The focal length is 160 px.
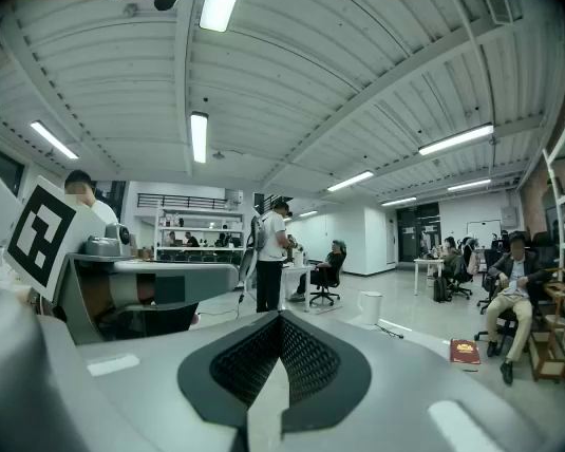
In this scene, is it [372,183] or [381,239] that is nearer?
[372,183]

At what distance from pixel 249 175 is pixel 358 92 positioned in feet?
10.130

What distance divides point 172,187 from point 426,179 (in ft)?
32.193

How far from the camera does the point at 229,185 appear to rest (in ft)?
13.227

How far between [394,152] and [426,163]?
1006 millimetres

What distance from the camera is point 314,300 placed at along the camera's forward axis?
9.453 feet

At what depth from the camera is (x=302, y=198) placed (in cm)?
499.5

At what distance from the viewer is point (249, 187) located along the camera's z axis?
423.6cm

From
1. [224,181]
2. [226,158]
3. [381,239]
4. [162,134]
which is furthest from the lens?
[381,239]

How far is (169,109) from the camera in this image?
1.618 metres

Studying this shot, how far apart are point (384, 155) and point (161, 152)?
4.420 metres

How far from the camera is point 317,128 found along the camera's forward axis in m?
2.208

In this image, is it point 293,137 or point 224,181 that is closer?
point 293,137

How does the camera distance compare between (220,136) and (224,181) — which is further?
(224,181)

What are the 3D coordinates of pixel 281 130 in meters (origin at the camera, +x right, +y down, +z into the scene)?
(-0.018, -1.489, 2.311)

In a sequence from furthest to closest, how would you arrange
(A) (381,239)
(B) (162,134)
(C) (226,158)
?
(A) (381,239) → (C) (226,158) → (B) (162,134)

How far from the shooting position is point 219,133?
229.4 cm

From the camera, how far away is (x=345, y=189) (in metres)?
4.677

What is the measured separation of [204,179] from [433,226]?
7.560 m

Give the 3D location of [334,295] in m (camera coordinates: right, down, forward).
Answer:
(1.006, 1.337, 2.865)

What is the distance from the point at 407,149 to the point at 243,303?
4.193 meters

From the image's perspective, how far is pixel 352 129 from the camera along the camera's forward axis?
2.177 metres

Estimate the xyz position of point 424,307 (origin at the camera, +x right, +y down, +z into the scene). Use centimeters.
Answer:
(236.2, 133.2, 195.2)
